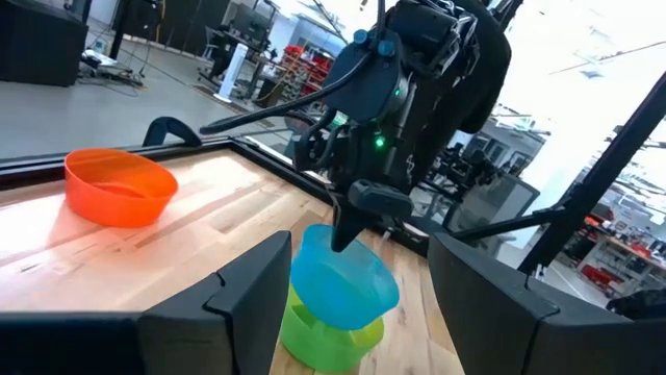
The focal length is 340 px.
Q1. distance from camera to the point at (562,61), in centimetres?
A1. 413.9

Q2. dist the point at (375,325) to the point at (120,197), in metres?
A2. 0.311

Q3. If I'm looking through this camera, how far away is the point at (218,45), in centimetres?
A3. 505.1

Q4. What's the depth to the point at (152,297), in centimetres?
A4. 31.5

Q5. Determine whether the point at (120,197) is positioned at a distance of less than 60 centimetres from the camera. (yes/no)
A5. Yes

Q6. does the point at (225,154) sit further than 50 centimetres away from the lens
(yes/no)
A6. Yes

